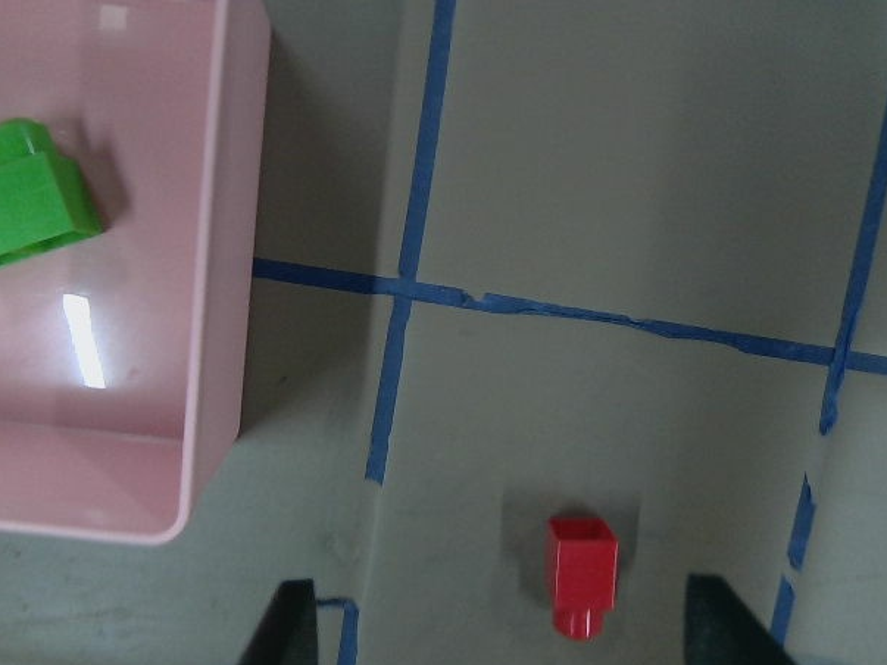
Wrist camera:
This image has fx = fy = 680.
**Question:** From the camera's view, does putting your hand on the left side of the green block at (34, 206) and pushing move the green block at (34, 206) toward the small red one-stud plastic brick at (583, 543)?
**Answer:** yes

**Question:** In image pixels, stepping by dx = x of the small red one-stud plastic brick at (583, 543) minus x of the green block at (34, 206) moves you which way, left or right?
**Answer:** right

